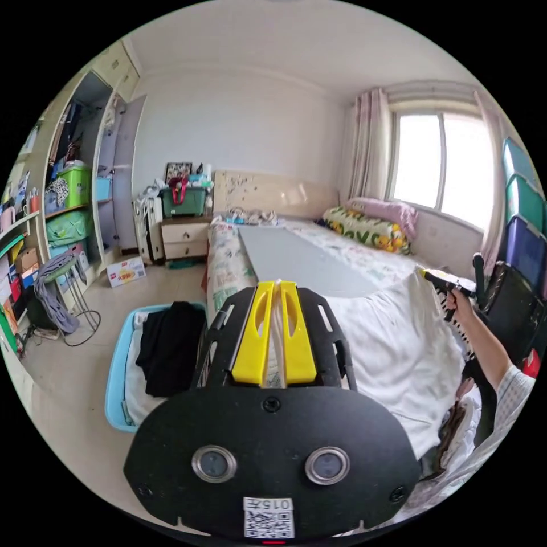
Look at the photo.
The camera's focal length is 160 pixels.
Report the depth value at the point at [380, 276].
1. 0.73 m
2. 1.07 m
2.
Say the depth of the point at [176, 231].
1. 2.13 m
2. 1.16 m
1.
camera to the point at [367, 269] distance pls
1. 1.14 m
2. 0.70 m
1.
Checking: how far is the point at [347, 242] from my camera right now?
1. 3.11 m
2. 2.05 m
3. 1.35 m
2.
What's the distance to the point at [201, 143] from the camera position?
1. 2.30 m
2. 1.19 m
1.
